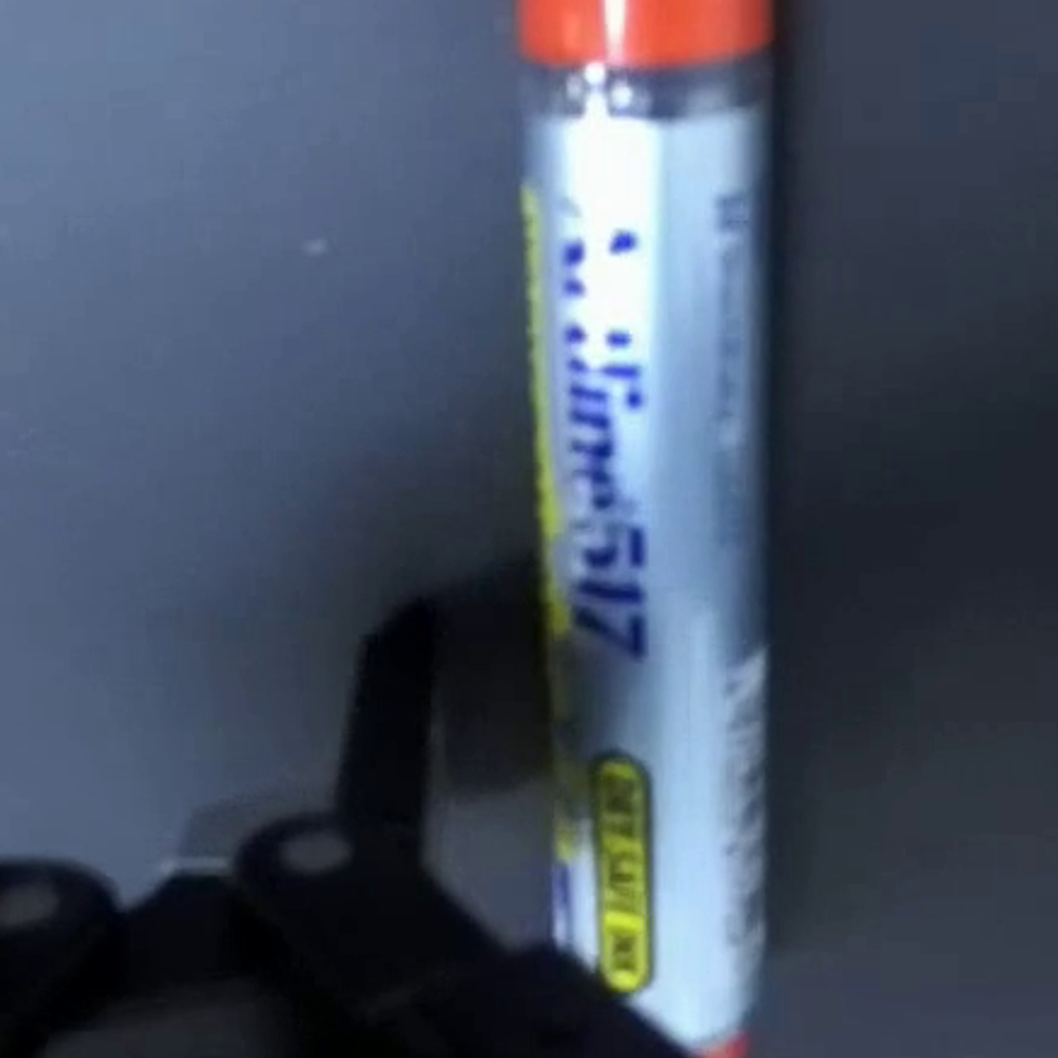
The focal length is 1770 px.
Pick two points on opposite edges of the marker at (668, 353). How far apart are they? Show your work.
Physical span ≈ 1.8 cm
Edges: (533, 353), (763, 353)
Span in the image = 763 − 533 = 230 px
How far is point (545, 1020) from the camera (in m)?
0.10
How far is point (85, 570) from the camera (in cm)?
16.3
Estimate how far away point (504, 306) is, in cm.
14.9
